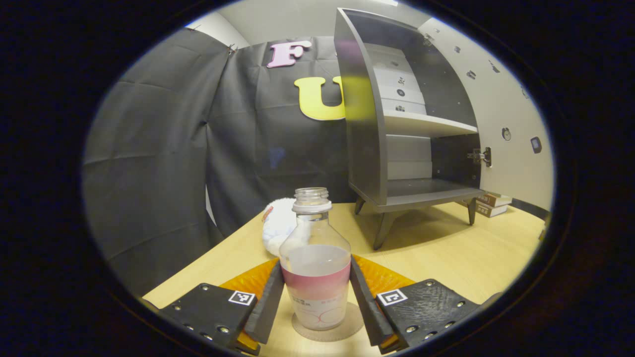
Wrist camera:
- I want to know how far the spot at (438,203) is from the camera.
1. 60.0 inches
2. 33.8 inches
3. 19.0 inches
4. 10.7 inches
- 4.
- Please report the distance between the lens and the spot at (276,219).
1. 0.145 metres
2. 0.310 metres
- 2.
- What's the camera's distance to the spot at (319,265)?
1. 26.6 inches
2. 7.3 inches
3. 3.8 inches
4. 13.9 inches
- 3.
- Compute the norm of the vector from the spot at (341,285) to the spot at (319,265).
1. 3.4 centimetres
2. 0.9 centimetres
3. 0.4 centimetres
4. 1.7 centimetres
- 1.
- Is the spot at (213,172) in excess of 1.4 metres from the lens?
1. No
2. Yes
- 1.
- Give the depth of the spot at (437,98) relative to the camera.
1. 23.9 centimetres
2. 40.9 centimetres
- 2.
